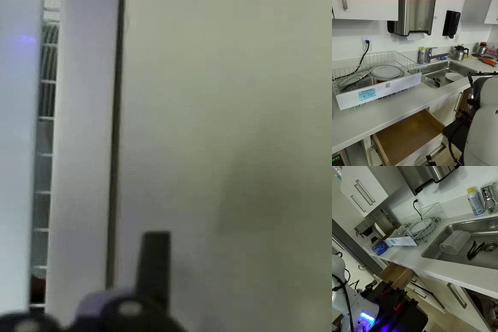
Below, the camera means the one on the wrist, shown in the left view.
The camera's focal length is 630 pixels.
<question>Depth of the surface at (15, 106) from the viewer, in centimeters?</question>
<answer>58.8 cm.</answer>
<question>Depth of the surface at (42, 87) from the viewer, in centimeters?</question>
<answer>59.9 cm.</answer>
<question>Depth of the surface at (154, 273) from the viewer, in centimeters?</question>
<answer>13.6 cm.</answer>
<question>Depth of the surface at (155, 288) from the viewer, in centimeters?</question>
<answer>13.0 cm.</answer>
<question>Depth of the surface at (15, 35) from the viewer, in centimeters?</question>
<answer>59.7 cm.</answer>
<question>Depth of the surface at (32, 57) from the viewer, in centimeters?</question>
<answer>59.7 cm.</answer>
